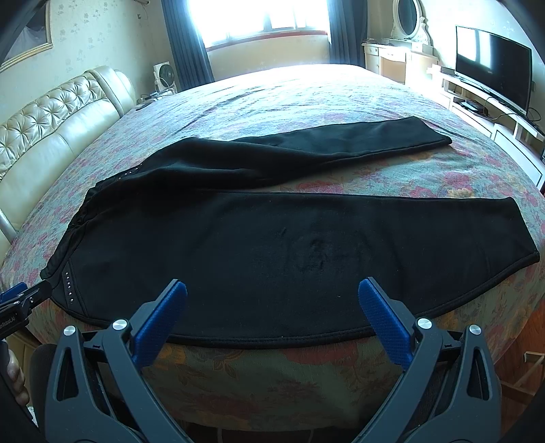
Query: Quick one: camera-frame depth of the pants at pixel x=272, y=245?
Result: 0.213 meters
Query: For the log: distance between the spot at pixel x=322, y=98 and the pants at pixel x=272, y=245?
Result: 0.542 meters
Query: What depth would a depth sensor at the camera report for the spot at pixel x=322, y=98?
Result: 0.546 meters
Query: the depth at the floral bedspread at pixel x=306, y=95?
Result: 0.591 meters
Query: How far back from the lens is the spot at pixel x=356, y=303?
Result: 0.160 meters
